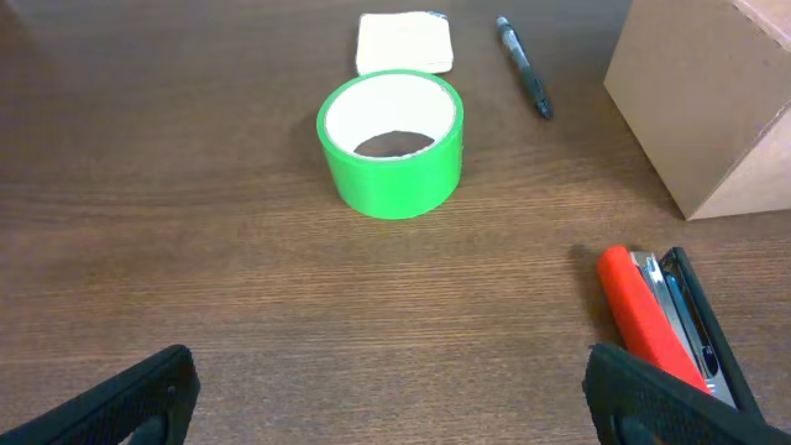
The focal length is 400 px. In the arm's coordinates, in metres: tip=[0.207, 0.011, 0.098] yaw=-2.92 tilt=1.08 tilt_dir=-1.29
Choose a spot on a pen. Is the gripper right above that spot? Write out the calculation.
Pen: pixel (509, 36)
Going straight down, the gripper lands at: (419, 435)
Offset right in the picture ≈ 0.088 m
Offset up in the picture ≈ 0.307 m
Picture right, in the arm's axes = (cos(yaw), sin(yaw)) = (cos(-2.92), sin(-2.92)) = (-0.976, -0.220)
Picture up, in the arm's axes = (-sin(yaw), cos(yaw)) = (0.220, -0.976)
Move = offset right × picture right + offset up × picture up = 0.088 × (-0.976, -0.220) + 0.307 × (0.220, -0.976) = (-0.018, -0.319) m
New position = tip + move = (0.207, 0.011) + (-0.018, -0.319) = (0.189, -0.308) m
Length of the move = √((-0.018)² + (-0.319)²) = 0.320 m
Lined up (within 0.02 m)? 0.320 ≥ 0.02, so no
